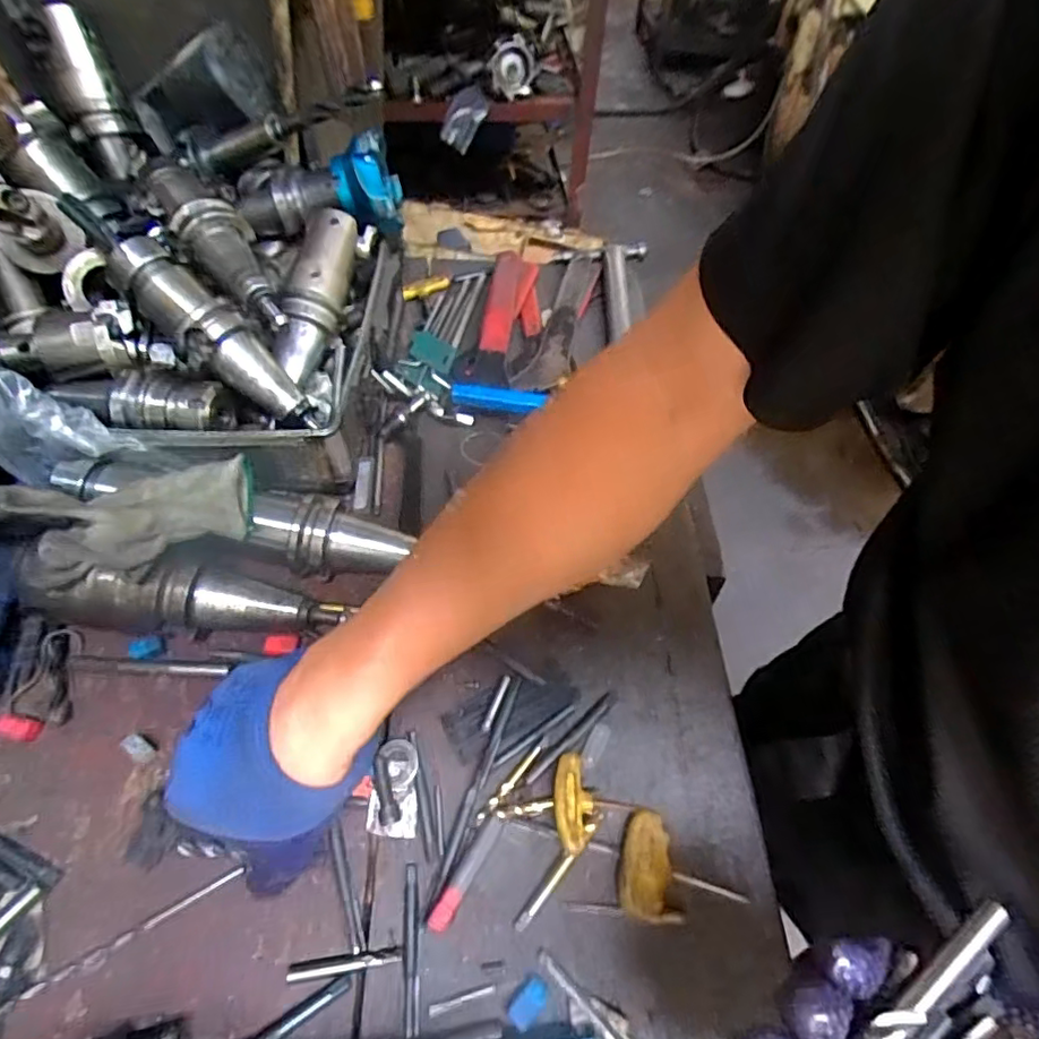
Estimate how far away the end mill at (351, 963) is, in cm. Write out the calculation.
Opposite edges: (285, 975), (402, 953)
Real span ≈ 6.5 cm
Apparent span = √((402 - 285)² + (975 - 953)²) = 119 px
Focal length ≈ 650 px
Distance from the camera = focal length · real span / apparent span = 650 · 6.5 / 119 = 35.5 cm
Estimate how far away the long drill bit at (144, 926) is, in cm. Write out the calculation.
Opposite edges: (17, 1000), (243, 872)
Real span ≈ 14.6 cm
Apparent span = √((243 - 17)² + (1000 - 872)²) = 260 px
Distance from the camera = focal length · real span / apparent span = 650 · 14.6 / 260 = 36.5 cm
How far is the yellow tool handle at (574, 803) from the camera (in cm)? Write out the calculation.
Opposite edges: (567, 752), (578, 855)
Real span ≈ 6.5 cm
Apparent span = √((578 - 567)² + (855 - 752)²) = 104 px
Distance from the camera = focal length · real span / apparent span = 650 · 6.5 / 104 = 40.6 cm
